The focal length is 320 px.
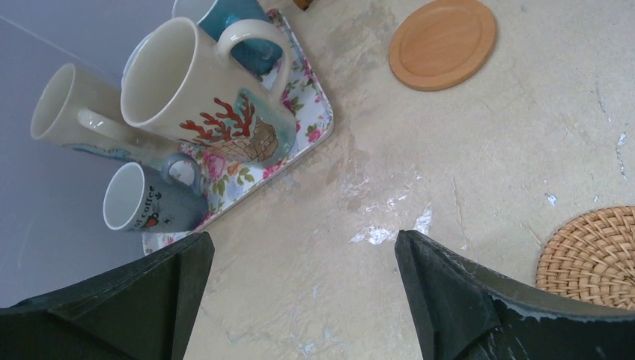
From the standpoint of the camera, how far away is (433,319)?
0.349 feet

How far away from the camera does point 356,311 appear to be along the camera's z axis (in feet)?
0.85

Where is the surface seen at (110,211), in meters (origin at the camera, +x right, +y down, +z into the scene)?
(-0.215, 0.029, 0.324)

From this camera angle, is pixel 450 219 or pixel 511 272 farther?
pixel 450 219

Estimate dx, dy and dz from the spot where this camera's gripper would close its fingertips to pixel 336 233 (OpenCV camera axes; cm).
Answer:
(2.0, 2.0, 13.8)

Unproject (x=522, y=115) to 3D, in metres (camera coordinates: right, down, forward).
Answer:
(0.147, -0.049, 0.234)

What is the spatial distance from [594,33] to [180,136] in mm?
312

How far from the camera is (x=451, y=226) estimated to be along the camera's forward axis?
0.783ft

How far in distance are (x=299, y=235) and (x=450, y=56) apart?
8.12 inches

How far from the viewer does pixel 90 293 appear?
3.01 inches

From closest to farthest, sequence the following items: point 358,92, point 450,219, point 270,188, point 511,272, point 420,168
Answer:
point 511,272 → point 450,219 → point 420,168 → point 358,92 → point 270,188

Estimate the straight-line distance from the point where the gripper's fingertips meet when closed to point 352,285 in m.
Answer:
0.14

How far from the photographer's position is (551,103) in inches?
8.91

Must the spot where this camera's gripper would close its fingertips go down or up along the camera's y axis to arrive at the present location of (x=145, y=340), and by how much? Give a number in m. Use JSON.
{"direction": "down", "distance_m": 0.021}

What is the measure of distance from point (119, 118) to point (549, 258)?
0.42 metres

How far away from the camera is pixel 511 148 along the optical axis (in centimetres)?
23.2

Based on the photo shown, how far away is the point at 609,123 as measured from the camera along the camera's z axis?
0.675 ft

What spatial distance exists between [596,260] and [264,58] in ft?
1.07

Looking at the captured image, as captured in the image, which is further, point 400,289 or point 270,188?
point 270,188

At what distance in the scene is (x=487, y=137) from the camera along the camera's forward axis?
24.3 centimetres

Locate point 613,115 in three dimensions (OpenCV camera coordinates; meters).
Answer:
(0.189, -0.043, 0.206)

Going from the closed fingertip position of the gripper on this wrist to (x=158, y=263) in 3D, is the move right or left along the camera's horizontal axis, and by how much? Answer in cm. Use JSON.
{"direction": "left", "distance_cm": 4.4}

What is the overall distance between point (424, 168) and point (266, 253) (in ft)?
0.56

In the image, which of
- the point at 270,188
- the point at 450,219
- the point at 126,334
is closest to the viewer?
the point at 126,334

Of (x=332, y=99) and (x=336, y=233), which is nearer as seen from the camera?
(x=336, y=233)

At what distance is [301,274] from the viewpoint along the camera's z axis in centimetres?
29.4

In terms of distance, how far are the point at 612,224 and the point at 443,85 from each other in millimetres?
149
